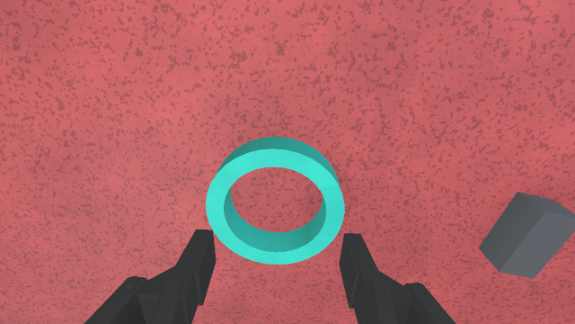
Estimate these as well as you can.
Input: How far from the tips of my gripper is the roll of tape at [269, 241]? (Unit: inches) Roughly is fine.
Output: Something like 4 inches.
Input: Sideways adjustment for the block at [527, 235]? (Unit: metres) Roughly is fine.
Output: I'd say 0.18 metres to the right.
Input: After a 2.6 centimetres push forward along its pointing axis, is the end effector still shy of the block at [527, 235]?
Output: yes
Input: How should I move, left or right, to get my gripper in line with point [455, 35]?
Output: Right, judging by the image.
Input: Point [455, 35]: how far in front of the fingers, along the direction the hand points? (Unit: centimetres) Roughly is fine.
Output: Approx. 8 centimetres.
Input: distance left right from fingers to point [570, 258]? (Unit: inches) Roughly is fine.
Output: My estimate is 10 inches to the right.
